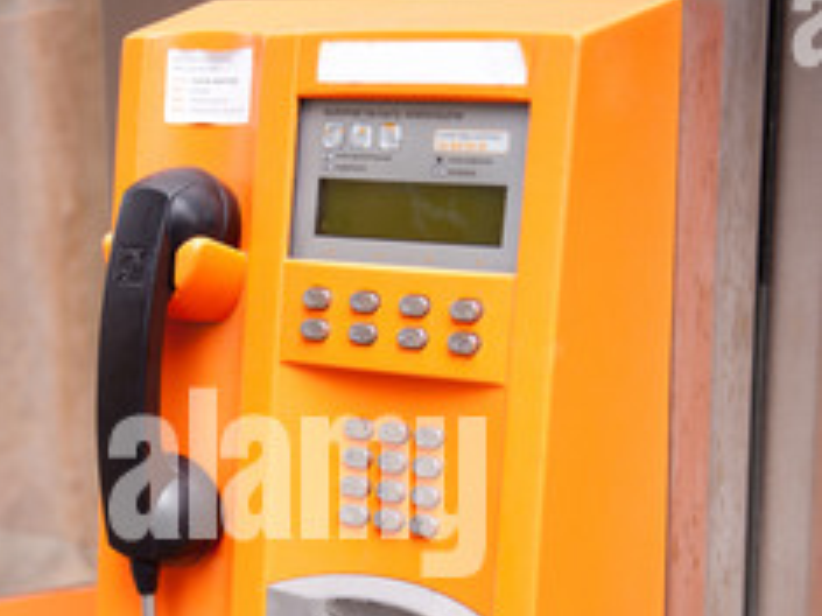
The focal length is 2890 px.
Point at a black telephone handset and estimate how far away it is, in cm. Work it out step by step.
Location: (131, 376)
Edges: (145, 593), (162, 173)
Apparent size = √((162 - 145)² + (593 - 173)²) = 420 px
Physical size ≈ 22.5 cm
Depth = focal length · physical size / apparent size = 2890 · 22.5 / 420 = 154.8 cm
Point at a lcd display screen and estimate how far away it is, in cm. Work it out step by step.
Location: (414, 211)
Edges: (320, 208), (505, 215)
Apparent size = √((505 - 320)² + (215 - 208)²) = 185 px
Physical size ≈ 9.5 cm
Depth = focal length · physical size / apparent size = 2890 · 9.5 / 185 = 148.4 cm
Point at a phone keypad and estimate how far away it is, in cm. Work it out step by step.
Location: (393, 327)
Edges: (302, 316), (484, 341)
Apparent size = √((484 - 302)² + (341 - 316)²) = 184 px
Physical size ≈ 9.4 cm
Depth = focal length · physical size / apparent size = 2890 · 9.4 / 184 = 147.6 cm
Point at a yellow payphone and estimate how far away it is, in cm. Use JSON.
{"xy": [393, 383], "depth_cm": 149.7}
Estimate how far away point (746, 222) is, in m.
1.51
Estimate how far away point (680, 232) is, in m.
1.51
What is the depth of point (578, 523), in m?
1.49
